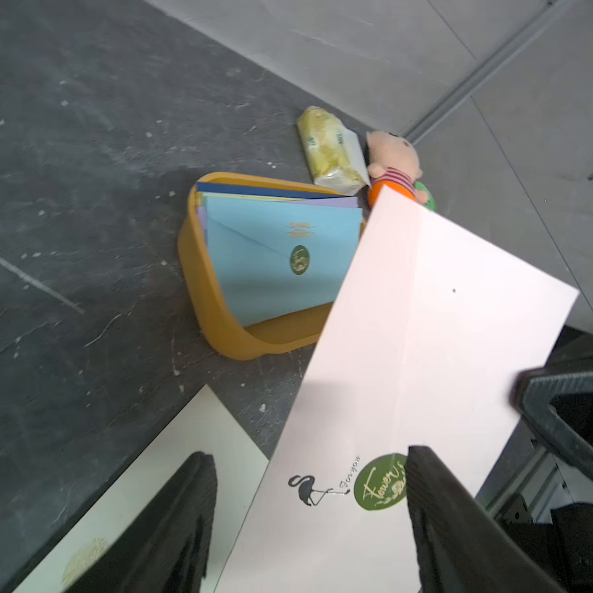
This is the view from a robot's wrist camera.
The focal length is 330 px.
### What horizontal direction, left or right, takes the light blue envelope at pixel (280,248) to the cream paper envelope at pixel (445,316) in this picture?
right

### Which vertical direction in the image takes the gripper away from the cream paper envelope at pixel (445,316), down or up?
down

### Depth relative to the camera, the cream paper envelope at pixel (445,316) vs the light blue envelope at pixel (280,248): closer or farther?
closer

